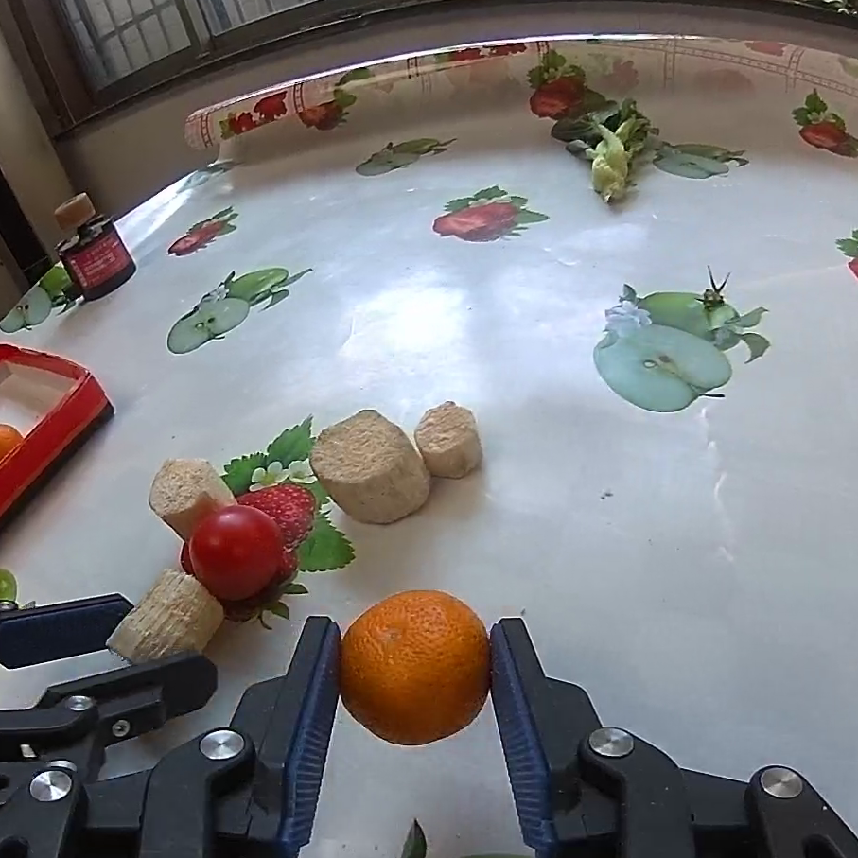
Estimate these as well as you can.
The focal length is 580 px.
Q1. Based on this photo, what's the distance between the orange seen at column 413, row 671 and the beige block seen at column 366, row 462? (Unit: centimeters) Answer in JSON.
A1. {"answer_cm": 9.4}

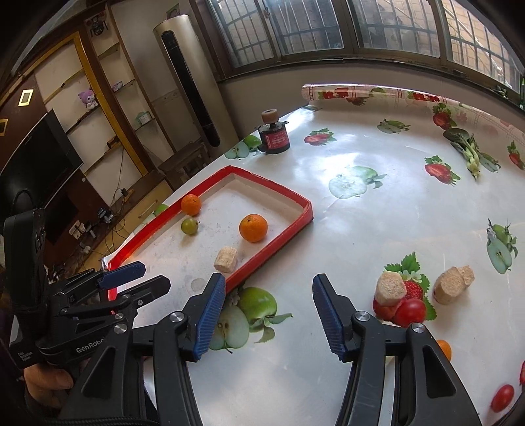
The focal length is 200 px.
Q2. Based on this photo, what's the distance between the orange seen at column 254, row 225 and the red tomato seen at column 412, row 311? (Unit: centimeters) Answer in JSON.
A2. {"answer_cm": 19.5}

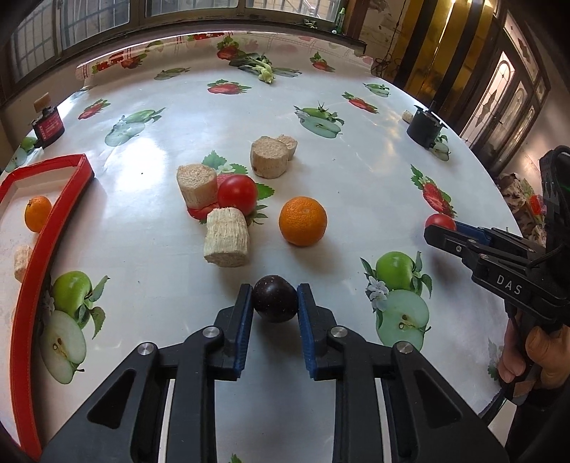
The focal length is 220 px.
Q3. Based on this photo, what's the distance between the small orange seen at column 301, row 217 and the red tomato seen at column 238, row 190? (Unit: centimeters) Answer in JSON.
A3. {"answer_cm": 4.8}

